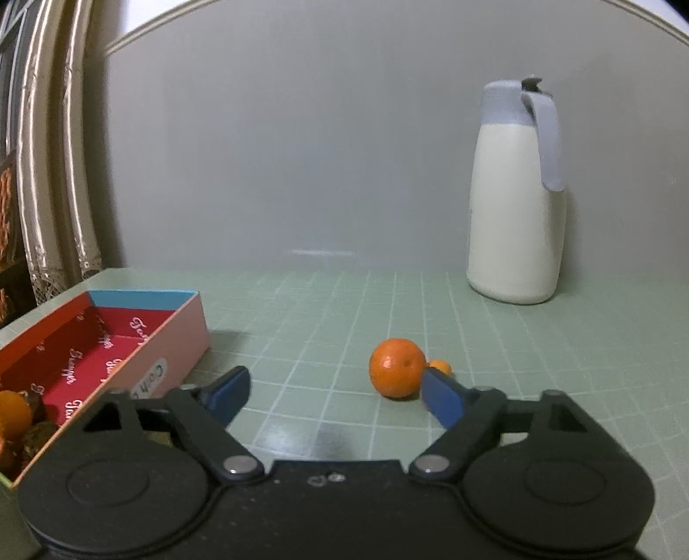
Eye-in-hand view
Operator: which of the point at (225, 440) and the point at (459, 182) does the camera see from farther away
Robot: The point at (459, 182)
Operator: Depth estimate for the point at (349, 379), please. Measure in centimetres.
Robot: 25.9 cm
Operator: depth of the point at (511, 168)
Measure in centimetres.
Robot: 31.9 cm
